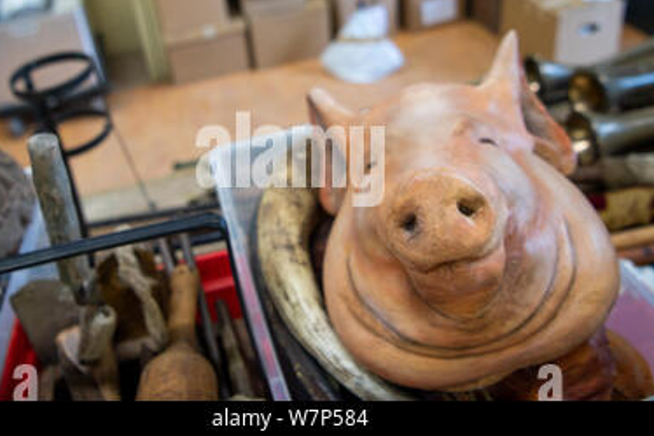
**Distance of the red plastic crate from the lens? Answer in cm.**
Around 110.5 centimeters.

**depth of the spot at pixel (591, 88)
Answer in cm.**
Around 121.3 centimeters.

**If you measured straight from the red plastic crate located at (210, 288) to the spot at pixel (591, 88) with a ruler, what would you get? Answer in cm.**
Around 56.5 centimeters.

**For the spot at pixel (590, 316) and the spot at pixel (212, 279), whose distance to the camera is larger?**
The spot at pixel (212, 279).

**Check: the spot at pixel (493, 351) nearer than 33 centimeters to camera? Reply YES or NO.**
NO.

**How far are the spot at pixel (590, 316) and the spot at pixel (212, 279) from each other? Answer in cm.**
Around 49.3 centimeters.

